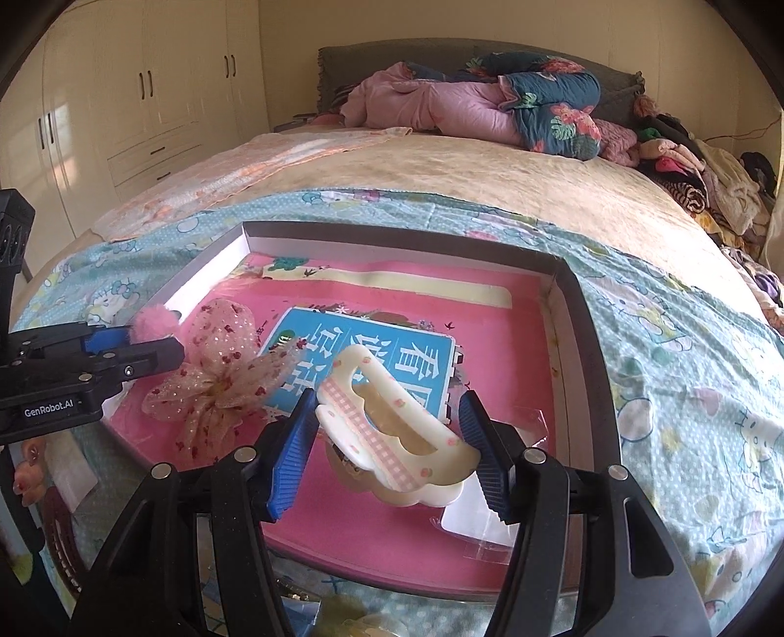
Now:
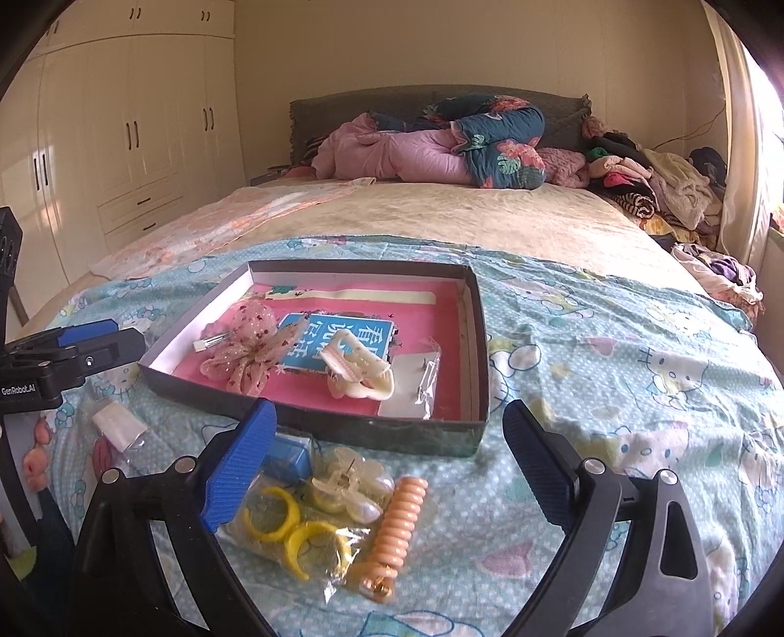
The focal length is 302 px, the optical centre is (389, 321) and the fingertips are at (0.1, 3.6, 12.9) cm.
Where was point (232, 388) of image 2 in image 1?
[181, 455]
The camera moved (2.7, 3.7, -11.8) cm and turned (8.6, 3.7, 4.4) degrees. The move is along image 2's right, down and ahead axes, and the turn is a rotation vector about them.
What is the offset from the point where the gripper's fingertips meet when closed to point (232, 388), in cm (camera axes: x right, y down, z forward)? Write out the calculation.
Same point in image 1: (181, 455)
Lens distortion: too large to triangulate
Depth ≈ 21.1 cm
Right of the camera ≈ -12.4 cm
Down from the camera ≈ 5.3 cm
Offset = (right, down, depth) − fingertips = (-12.4, 5.3, 21.1) − (0.1, 3.6, 12.9) = (-12.5, 1.7, 8.2) cm
Between the fingers? no
